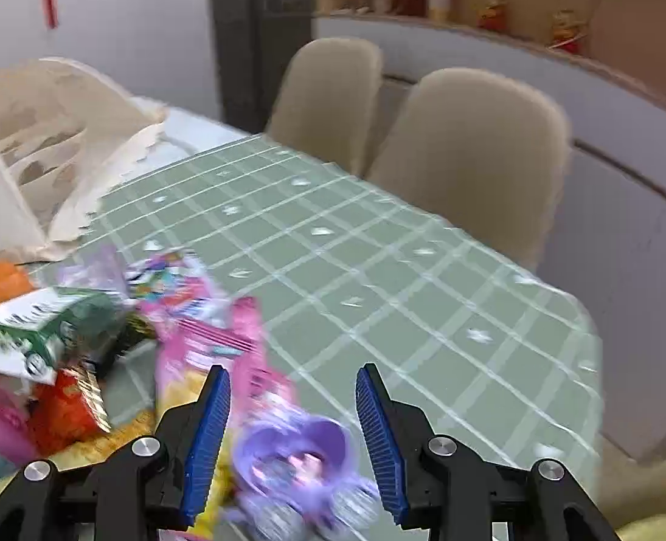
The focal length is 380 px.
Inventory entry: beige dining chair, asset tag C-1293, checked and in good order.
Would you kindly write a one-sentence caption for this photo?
A robot gripper reaches over a table scattered with colourful packets and a toy.

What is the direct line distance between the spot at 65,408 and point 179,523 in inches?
Looks like 6.8 inches.

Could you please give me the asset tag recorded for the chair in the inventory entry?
The asset tag recorded for the chair is C-1293.

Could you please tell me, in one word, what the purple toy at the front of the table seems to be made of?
Plastic

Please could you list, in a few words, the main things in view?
Table, two chairs, packets, carton, cloth bag, toy, gripper

